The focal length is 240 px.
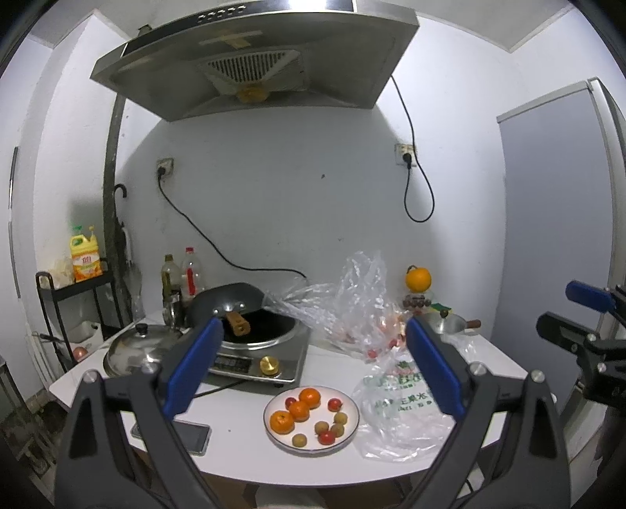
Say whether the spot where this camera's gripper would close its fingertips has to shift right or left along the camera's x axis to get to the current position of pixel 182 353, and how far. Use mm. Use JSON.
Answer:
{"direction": "left", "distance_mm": 52}

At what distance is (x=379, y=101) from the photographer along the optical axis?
2.684ft

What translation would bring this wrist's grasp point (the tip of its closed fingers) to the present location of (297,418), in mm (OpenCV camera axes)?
(-25, 274, 239)

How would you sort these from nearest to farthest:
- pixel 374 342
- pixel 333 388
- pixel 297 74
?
pixel 333 388, pixel 374 342, pixel 297 74

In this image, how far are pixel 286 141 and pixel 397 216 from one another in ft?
1.696

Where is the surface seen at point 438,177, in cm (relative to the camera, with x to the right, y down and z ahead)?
(52.8, -31.3, 85.7)

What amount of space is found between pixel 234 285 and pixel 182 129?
2.402 ft

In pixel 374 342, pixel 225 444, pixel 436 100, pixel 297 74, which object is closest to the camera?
pixel 225 444

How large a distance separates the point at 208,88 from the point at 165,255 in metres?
0.679

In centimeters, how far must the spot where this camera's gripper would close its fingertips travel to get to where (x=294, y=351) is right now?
44.3

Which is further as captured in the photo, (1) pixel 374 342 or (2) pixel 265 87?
(2) pixel 265 87

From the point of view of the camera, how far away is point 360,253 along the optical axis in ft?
2.390

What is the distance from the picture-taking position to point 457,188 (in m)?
0.860

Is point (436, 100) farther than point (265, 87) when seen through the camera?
Yes

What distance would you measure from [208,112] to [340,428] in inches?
44.51

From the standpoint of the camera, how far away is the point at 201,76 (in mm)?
592

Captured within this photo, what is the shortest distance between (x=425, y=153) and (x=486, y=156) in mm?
354

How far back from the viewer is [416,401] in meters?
0.415

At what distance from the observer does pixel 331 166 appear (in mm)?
861

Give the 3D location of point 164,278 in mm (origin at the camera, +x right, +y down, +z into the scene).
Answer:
(-580, 103, 818)

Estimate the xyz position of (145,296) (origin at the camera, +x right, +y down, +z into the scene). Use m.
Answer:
(-0.793, 0.210, 0.937)

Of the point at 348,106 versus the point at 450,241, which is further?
the point at 450,241

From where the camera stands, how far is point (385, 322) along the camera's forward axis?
63.9cm

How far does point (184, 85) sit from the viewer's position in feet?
1.997

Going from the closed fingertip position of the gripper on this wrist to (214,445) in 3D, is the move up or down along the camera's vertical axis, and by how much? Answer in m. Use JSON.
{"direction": "down", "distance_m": 0.312}

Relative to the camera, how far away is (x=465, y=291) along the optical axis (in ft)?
3.015

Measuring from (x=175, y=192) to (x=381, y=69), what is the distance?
900mm
